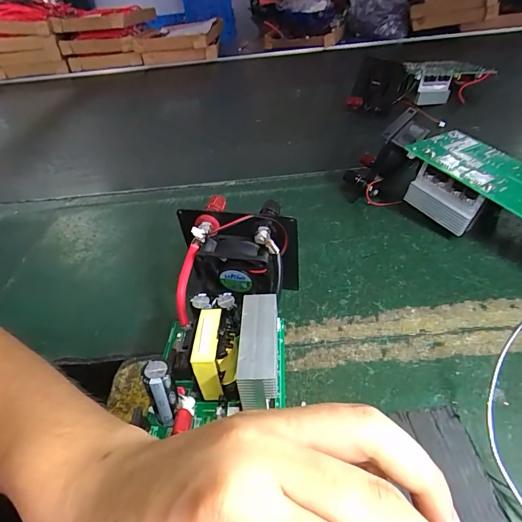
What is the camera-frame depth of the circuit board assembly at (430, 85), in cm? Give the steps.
Edge pixels: (360, 66), (496, 73)
True size parallel to the image plane ≈ 24.5 cm
Size in the image = √((496 - 360)² + (73 - 66)²) = 136 px
Focal length ≈ 380 px
Distance from the camera = focal length · true size / size in the image = 380 · 24.5 / 136 = 68.5 cm
